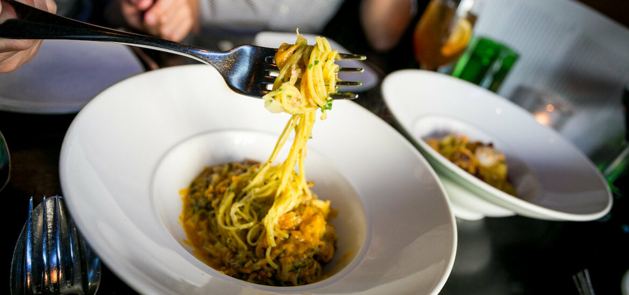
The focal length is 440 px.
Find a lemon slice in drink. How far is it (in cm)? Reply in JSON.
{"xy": [457, 38], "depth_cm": 54.3}
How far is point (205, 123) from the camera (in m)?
0.339
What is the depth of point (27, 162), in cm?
29.6
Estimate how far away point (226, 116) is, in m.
0.350
